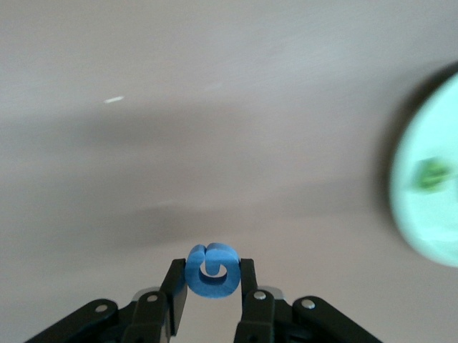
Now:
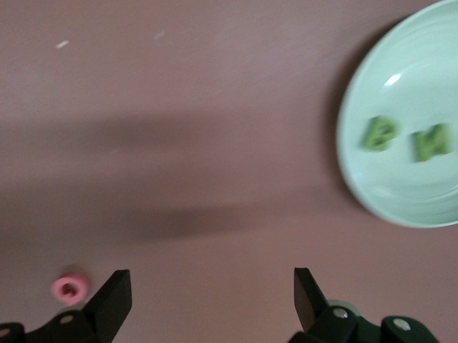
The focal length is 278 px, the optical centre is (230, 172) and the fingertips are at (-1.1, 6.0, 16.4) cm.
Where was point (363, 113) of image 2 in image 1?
[416, 155]
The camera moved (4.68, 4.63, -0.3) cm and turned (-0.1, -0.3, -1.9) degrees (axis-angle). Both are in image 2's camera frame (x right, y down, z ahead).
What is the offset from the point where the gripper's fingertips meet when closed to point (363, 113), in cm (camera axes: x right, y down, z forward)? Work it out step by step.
Same point in image 1: (416, 155)
Lens distortion: small
Corrected for the turn = (416, 155) rotated by (0.1, 0.3, 1.9) degrees = (419, 161)
Shift in x = 419 - 363 = 56 px
Pixels from centre = 419 - 230 = 189 px
Depth = (focal length · move right - pixels from centre · move ahead) / shift = (278 · 4.68 - 189 · (-0.3)) / 56 = (1301.04 - (-56.7)) / 56 = 1357.74 / 56 = 24.2 cm
Right of the camera = (x - centre x) · depth / focal length = (363 - 230) · 24.2 / 278 = 11.6 cm
Down from the camera = (y - centre y) · depth / focal length = (113 - 172) · 24.2 / 278 = -5.1 cm
From the fingertips = (right, down, depth) - fingertips = (11.6, -5.1, 24.2) - (-1.1, 6.0, 16.4) = (12.7, -11.1, 7.8) cm
Would closing now pinch that exact spot? no
